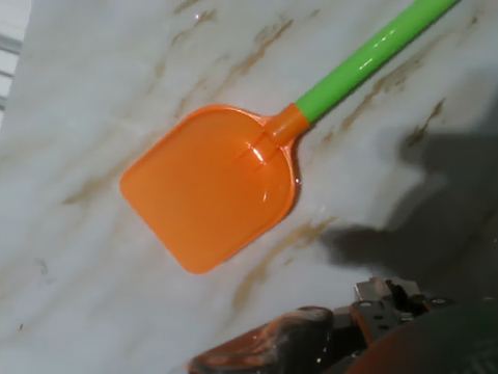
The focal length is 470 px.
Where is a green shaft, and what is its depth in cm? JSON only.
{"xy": [347, 79], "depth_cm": 33.5}
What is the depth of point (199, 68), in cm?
36.4
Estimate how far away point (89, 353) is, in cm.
36.9
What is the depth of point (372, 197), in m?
0.367
